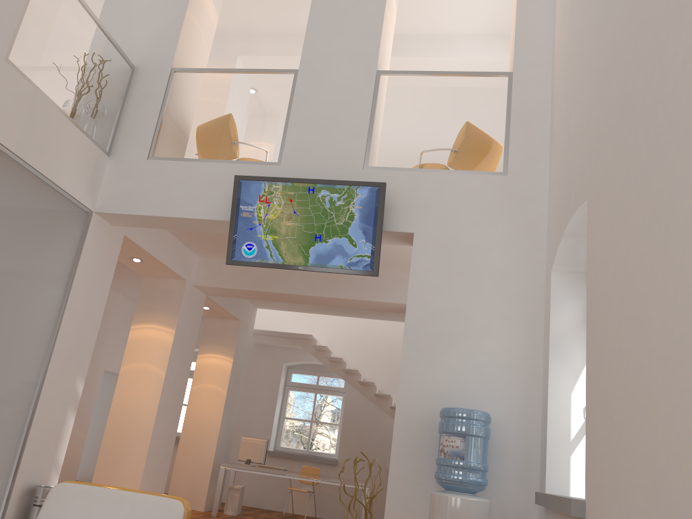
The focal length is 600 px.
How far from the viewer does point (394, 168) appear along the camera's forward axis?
218 inches

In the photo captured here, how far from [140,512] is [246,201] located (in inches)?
107

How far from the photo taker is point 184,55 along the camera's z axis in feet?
21.7

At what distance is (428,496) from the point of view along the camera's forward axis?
14.9 ft

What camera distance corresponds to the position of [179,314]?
25.8 ft

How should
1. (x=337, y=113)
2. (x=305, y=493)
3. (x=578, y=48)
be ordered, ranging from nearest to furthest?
(x=578, y=48)
(x=337, y=113)
(x=305, y=493)

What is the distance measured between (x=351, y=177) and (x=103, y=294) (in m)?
2.84

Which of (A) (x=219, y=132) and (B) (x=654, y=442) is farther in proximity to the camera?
(A) (x=219, y=132)

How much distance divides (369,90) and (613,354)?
3.95 meters

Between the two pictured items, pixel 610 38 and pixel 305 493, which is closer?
pixel 610 38

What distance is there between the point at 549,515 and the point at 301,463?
768cm

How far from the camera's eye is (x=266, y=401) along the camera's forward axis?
1147cm

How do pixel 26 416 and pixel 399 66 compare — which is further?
pixel 399 66

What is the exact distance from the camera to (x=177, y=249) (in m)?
7.66

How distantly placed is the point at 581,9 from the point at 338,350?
839cm

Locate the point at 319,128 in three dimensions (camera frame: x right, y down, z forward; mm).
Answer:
(-252, -1272, 5798)

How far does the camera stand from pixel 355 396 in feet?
36.9

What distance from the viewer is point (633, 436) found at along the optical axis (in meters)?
2.24

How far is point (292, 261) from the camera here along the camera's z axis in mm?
5291

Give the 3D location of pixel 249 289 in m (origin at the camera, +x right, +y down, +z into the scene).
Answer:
(-1.30, 0.40, 8.02)

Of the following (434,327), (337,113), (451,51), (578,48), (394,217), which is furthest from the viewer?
(451,51)

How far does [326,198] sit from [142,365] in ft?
12.9

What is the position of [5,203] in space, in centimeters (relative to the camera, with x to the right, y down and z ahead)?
(-272, -45, 478)
